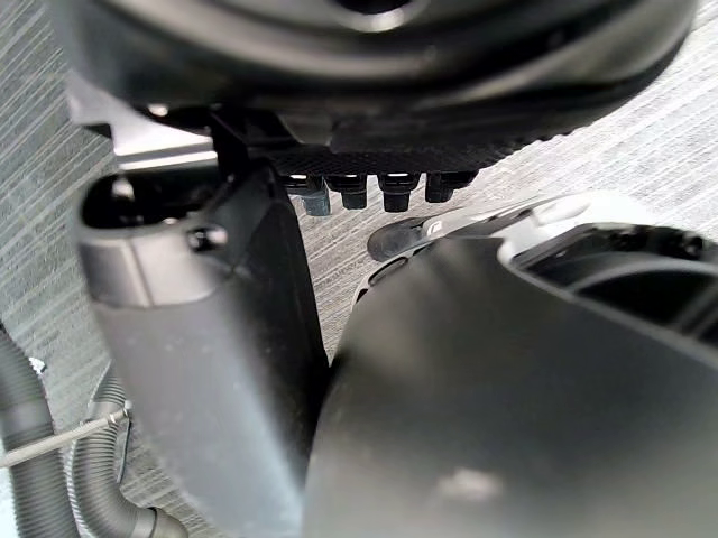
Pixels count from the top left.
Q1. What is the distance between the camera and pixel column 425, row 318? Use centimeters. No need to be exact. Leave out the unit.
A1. 9

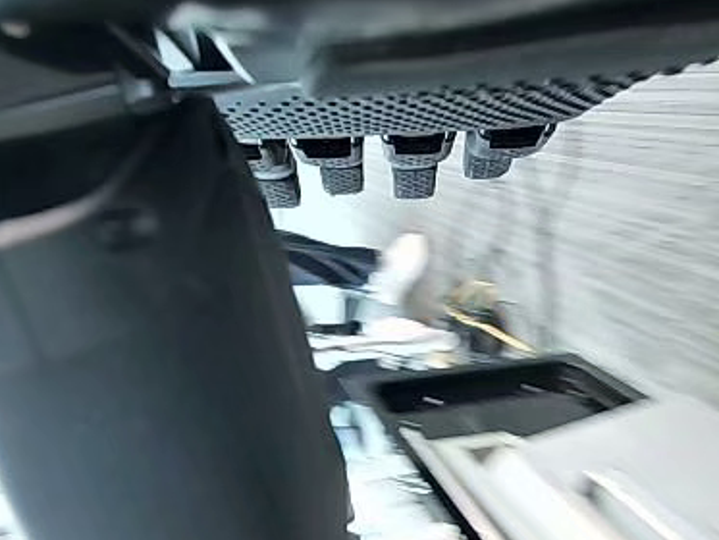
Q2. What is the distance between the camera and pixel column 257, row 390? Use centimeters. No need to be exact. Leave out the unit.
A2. 6

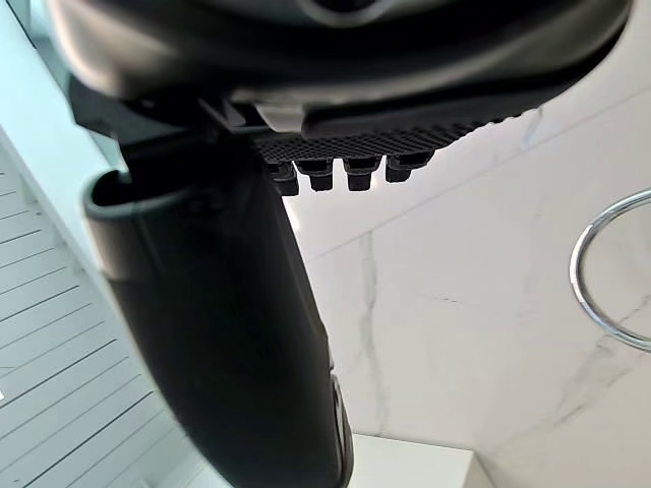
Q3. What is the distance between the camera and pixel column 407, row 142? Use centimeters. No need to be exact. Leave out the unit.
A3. 9

